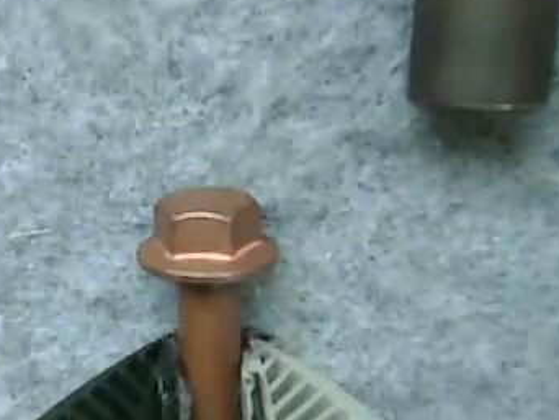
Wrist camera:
Prompt: I'd like the distance from the camera to the surface at (401, 232).
Response: From the lens, the surface at (401, 232) is about 4.3 in away.

Prompt: I'd like the distance from the camera to the copper-coloured bolt at (208, 250).
Response: From the lens, the copper-coloured bolt at (208, 250) is about 3.9 in away.

Prompt: I'd like the distance from the camera to the surface at (384, 326).
Response: From the lens, the surface at (384, 326) is about 4.4 in away.

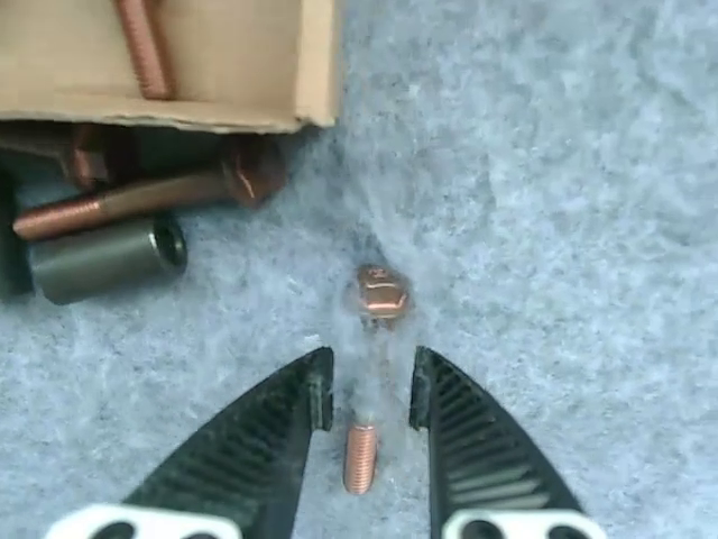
Prompt: I'd like the distance from the camera to the surface at (331, 254).
Response: From the lens, the surface at (331, 254) is about 5.5 in away.

Prompt: I'd like the distance from the camera to the surface at (606, 261).
Response: From the lens, the surface at (606, 261) is about 5.3 in away.

Prompt: I'd like the distance from the camera to the copper bolt at (381, 292).
Response: From the lens, the copper bolt at (381, 292) is about 5.3 in away.

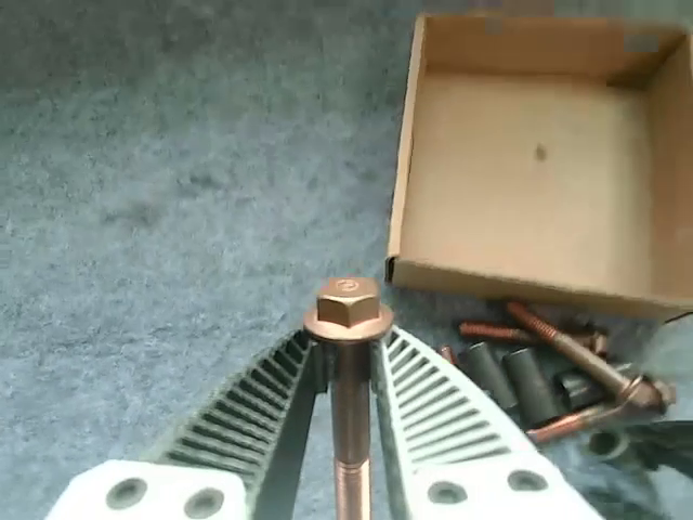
Prompt: I'd like the distance from the camera to the surface at (192, 314).
Response: From the lens, the surface at (192, 314) is about 10.7 in away.

Prompt: I'd like the distance from the camera to the copper bolt at (351, 417).
Response: From the lens, the copper bolt at (351, 417) is about 4.8 in away.

Prompt: I'd like the distance from the camera to the surface at (109, 480).
Response: From the lens, the surface at (109, 480) is about 2.9 in away.

